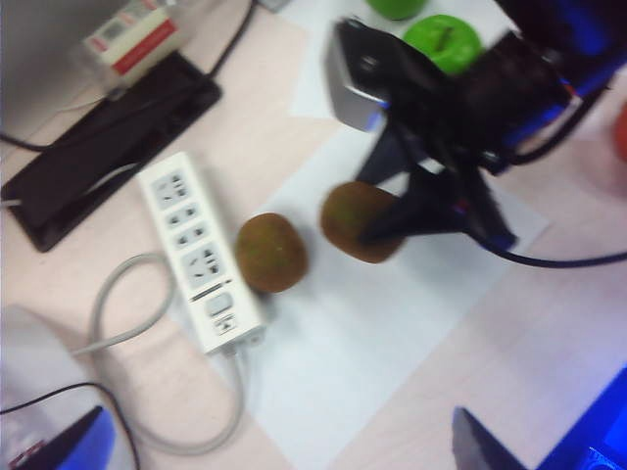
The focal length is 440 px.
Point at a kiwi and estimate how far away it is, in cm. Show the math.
Pixel: (270, 254)
Edge pixels: (252, 218), (287, 288)
Size in pixels = sqrt((287 - 252)^2 + (288 - 218)^2) = 78 px
Real size ≈ 6.9 cm
Depth = focal length * real size / size in pixels = 440 * 6.9 / 78 = 38.9 cm
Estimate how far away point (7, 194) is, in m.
0.502
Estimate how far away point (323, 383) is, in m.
0.378
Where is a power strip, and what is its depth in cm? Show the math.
Pixel: (225, 312)
Edge pixels: (170, 264), (229, 242)
Size in pixels = sqrt((229 - 170)^2 + (264 - 242)^2) = 63 px
Real size ≈ 5.6 cm
Depth = focal length * real size / size in pixels = 440 * 5.6 / 63 = 39.1 cm
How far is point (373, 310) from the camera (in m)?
0.390
